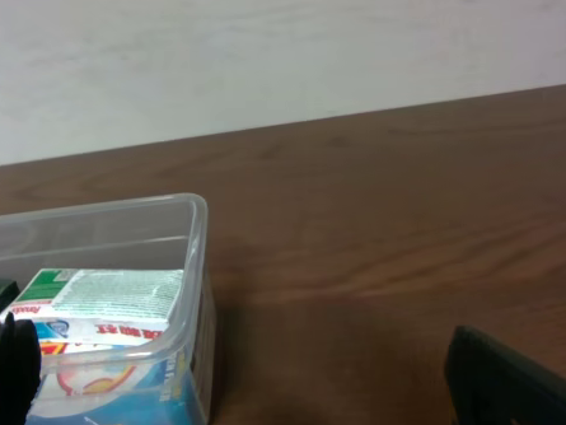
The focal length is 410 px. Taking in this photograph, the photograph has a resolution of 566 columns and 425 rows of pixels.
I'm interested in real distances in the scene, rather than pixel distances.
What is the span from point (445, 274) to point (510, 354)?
0.26 metres

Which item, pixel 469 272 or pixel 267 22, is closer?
pixel 469 272

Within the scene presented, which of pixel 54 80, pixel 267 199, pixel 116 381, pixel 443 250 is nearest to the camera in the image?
pixel 116 381

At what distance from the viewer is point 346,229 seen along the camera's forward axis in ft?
1.28

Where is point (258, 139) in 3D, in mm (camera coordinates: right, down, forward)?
(-35, -102, 574)

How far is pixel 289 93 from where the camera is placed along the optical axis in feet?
1.87

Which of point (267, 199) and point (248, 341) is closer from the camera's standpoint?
point (248, 341)

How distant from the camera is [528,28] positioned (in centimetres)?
55.1

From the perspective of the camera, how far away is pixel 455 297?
31.2cm

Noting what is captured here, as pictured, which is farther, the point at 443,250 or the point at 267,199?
the point at 267,199

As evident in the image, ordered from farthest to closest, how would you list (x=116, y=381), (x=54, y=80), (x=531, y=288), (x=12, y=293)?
(x=54, y=80) → (x=531, y=288) → (x=12, y=293) → (x=116, y=381)

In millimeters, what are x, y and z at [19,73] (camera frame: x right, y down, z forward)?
(-358, -190, 522)

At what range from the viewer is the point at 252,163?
518 millimetres

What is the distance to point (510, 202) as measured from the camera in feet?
1.31

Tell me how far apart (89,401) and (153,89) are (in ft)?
1.42

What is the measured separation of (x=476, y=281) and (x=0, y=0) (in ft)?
1.99

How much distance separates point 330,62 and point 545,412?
533 millimetres

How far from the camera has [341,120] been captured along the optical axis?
0.60m

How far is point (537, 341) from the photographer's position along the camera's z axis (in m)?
0.28

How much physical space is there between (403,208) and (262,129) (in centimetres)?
26.8

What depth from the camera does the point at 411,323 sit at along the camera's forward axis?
11.63 inches

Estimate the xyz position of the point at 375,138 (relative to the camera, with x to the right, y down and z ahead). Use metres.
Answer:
(0.117, -0.095, 0.539)

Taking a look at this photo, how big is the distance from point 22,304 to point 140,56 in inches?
14.78
